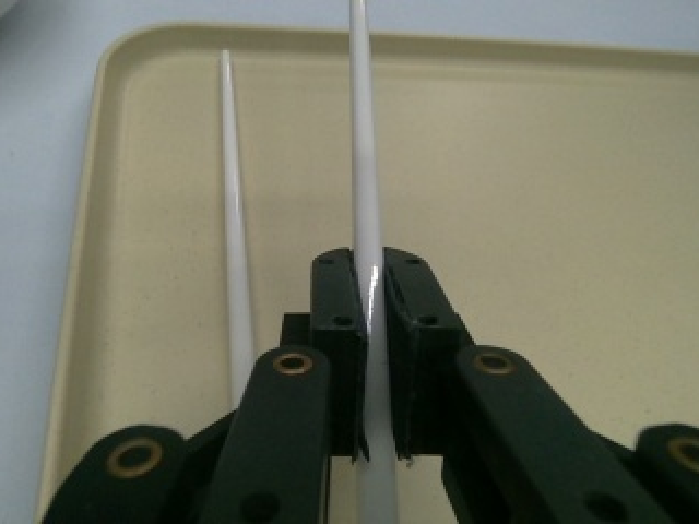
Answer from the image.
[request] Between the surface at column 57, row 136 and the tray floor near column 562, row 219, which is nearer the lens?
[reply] the surface at column 57, row 136
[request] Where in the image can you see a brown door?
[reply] brown door not found
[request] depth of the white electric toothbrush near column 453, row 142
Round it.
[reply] no white electric toothbrush in this image
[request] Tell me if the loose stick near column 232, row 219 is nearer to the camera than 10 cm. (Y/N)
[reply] N
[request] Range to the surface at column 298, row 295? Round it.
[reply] 14 cm
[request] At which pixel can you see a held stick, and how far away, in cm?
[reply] column 368, row 219, 10 cm
